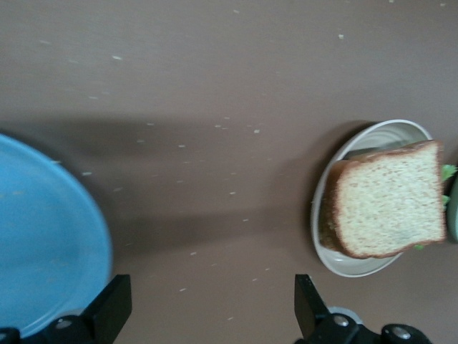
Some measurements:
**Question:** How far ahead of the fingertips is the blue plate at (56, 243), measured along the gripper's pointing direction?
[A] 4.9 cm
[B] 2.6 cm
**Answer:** [A] 4.9 cm

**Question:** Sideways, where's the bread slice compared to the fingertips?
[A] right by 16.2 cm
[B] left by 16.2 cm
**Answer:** [A] right by 16.2 cm

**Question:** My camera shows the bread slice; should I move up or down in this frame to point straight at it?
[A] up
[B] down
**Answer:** [A] up

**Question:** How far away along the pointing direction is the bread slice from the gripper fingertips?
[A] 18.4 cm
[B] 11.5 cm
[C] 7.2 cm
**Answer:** [B] 11.5 cm

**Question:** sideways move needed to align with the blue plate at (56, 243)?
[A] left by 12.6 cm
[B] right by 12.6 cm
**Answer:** [A] left by 12.6 cm

